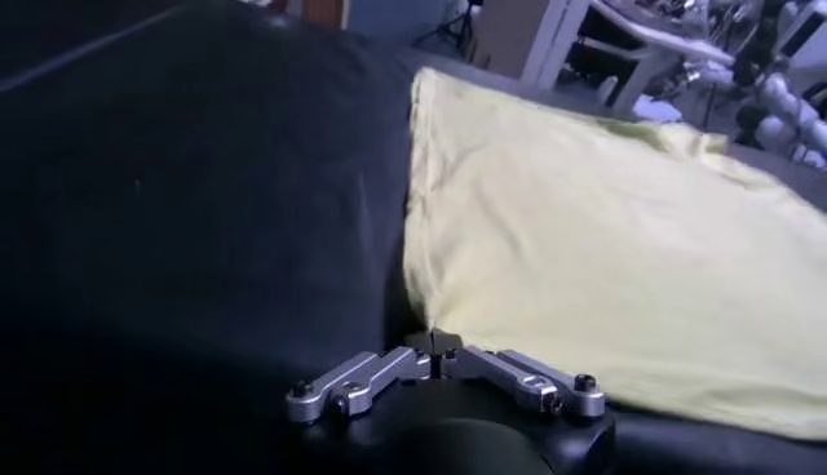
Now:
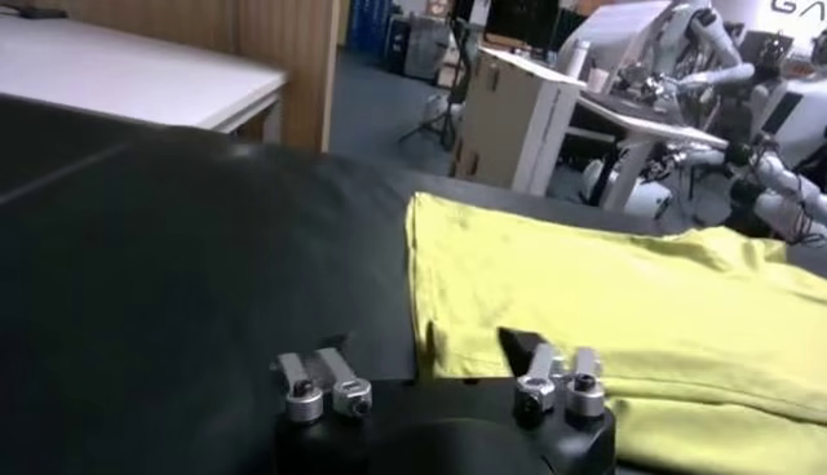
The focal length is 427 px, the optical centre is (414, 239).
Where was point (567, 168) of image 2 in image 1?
[584, 84]
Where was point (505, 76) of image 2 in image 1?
out of view
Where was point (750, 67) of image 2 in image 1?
out of view
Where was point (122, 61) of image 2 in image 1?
out of view
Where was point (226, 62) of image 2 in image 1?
out of view
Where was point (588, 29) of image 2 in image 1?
out of view
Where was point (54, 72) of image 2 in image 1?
out of view
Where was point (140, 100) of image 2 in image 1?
out of view
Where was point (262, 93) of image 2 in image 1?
out of view
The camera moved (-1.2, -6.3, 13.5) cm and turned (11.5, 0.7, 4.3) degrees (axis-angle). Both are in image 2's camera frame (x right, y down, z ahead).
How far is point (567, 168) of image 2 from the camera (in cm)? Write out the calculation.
Same point in image 1: (584, 84)
Lens distortion: small
Without the rotation = (584, 84) rotated by (-11.5, -0.7, -4.3) degrees = (561, 165)
Disparity in x = 561 - 567 = -6 px, too small to triangulate
Estimated depth: about 359.3 cm
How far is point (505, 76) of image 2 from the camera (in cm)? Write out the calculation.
Same point in image 1: out of view, so can't triangulate
Estimated depth: about 134.7 cm
